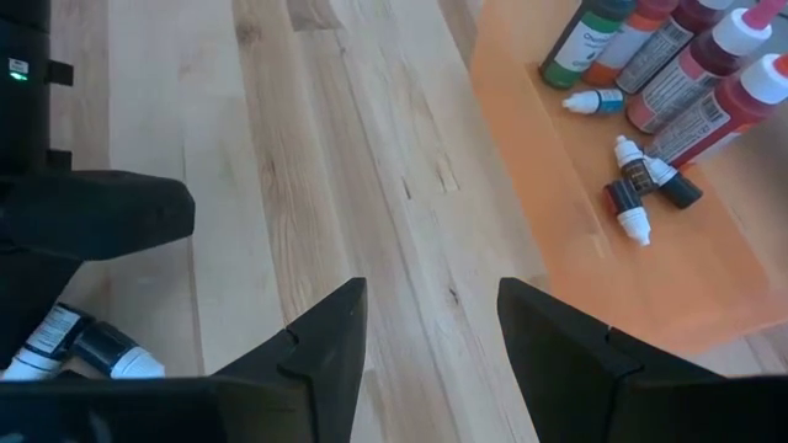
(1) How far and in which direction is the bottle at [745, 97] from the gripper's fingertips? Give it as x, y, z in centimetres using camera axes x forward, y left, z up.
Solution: (13.5, -20.5, 9.7)
